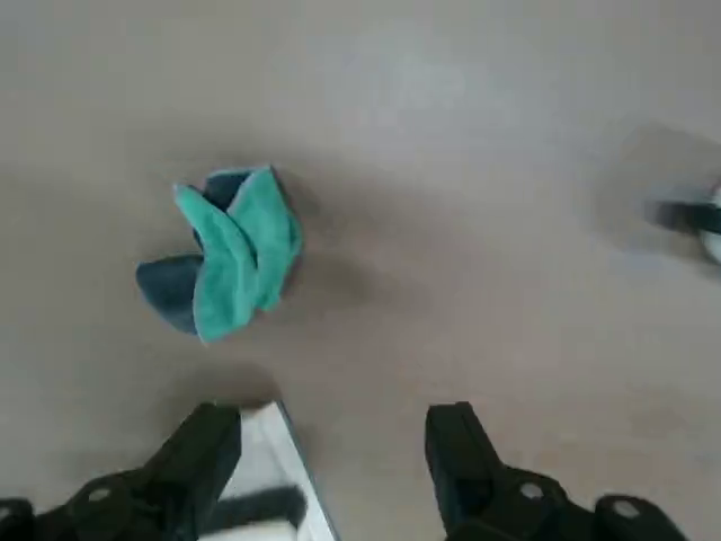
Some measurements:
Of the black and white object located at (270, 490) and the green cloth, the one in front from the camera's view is the green cloth.
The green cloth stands 4.6 centimeters high.
